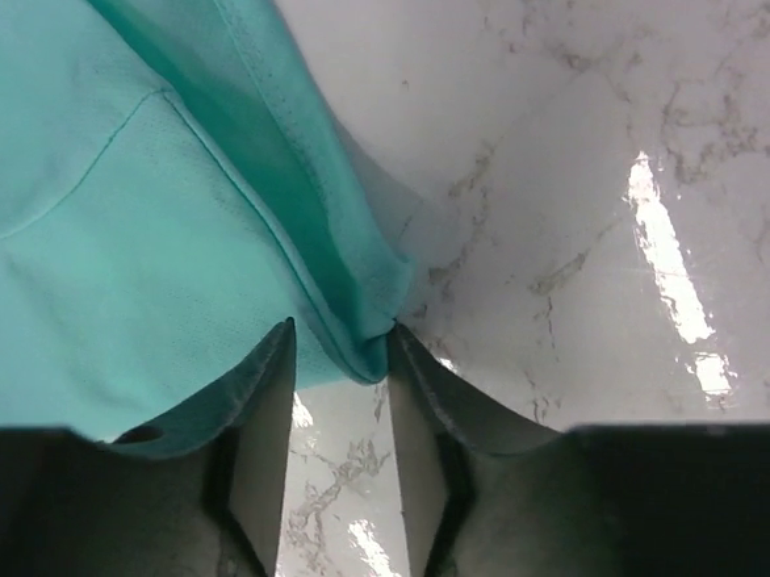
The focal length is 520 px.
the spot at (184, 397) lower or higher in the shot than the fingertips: lower
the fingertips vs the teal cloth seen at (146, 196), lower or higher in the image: lower
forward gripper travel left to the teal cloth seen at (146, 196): 3.8 centimeters
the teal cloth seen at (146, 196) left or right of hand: left
